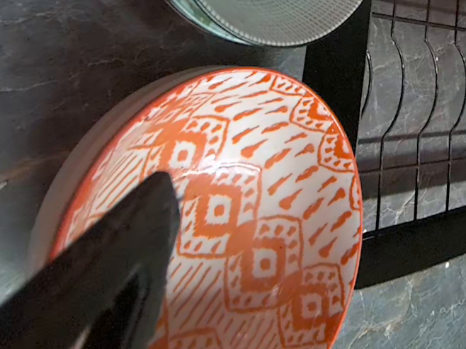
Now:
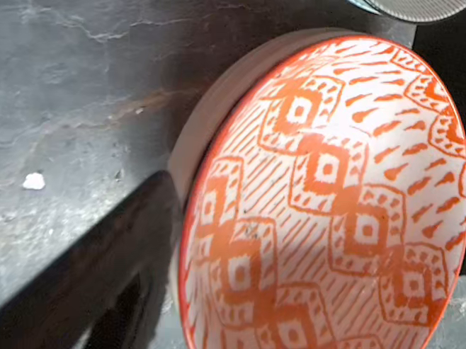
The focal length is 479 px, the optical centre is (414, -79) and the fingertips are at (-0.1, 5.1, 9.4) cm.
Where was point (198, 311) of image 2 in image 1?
out of view
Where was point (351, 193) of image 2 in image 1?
[246, 230]
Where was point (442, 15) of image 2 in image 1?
[314, 37]
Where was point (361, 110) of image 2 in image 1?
[250, 145]
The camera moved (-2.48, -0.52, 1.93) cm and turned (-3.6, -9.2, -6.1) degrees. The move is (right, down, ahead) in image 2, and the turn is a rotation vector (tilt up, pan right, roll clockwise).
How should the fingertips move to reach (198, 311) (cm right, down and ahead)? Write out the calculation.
Match in image 1: out of view, so can't triangulate
Estimated depth ≈ 15.3 cm
Right of the camera ≈ -6.9 cm
Down from the camera ≈ 11.7 cm
Offset = (right, down, depth) - fingertips = (-6.9, 11.7, 15.3) - (-0.1, 5.1, 9.4) = (-6.8, 6.6, 5.9) cm
If I closed now, would that point be between the fingertips? no
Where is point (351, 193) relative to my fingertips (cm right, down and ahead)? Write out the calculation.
Match in image 1: (246, 230)
Lens distortion: small
Corrected for the turn = (246, 230) rotated by (3.6, 9.2, 6.1) degrees = (305, 163)
Shift in x = 305 - 351 = -46 px
Pixels from centre = 305 - 414 = -109 px
Depth = (focal length · move right - pixels from centre · move ahead) / shift = (479 · (-2.48) - (-109) · 1.93) / (-46) = (-1187.92 - (-210.37)) / (-46) = -977.55 / (-46) = 21.3 cm
Right of the camera ≈ -2.8 cm
Down from the camera ≈ 11.3 cm
Offset = (right, down, depth) - fingertips = (-2.8, 11.3, 21.3) - (-0.1, 5.1, 9.4) = (-2.7, 6.2, 11.9) cm
If I closed now, would that point be between the fingertips? no
